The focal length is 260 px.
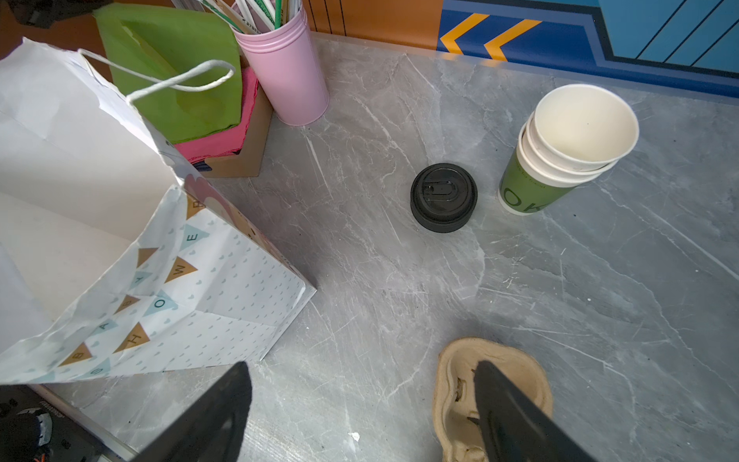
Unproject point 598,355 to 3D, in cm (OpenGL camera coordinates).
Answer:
(26.3, -13.4, -31.6)

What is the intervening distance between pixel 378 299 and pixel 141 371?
0.811 feet

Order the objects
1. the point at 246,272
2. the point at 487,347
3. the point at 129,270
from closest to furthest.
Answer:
1. the point at 129,270
2. the point at 246,272
3. the point at 487,347

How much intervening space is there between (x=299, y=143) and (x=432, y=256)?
0.952 feet

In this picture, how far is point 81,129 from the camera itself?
0.756 ft

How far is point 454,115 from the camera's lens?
0.449 meters

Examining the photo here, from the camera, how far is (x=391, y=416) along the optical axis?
314 mm

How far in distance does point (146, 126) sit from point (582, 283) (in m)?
0.456

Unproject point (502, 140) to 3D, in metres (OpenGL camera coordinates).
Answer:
(0.212, 0.135, -0.423)

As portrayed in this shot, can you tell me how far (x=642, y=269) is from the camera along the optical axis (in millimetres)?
342

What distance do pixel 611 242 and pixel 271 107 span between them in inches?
22.38

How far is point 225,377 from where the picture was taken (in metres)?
0.082

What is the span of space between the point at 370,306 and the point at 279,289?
13.7cm

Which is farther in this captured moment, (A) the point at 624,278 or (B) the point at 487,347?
(A) the point at 624,278

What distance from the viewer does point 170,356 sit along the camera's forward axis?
189 millimetres

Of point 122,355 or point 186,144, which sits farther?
point 186,144

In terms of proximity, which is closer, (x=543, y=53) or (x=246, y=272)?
(x=246, y=272)

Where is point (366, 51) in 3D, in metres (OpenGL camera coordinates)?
(-0.007, 0.341, -0.523)

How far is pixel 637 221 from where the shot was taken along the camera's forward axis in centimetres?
36.2

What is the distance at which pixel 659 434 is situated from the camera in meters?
0.288

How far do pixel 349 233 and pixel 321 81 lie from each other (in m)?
0.256

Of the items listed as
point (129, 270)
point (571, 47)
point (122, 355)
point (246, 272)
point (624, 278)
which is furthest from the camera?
point (571, 47)

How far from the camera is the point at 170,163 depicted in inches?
5.28
